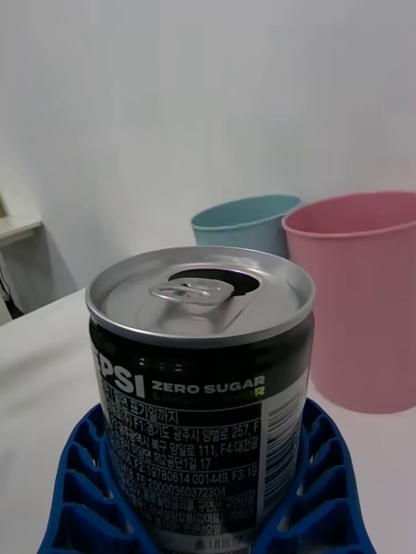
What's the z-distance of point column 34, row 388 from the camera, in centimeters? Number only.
63.9

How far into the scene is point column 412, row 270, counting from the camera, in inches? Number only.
14.6

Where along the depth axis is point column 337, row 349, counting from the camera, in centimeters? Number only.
43.0

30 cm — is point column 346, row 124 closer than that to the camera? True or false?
false

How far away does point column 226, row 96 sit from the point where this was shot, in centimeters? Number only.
61.4

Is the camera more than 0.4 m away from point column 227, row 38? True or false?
true

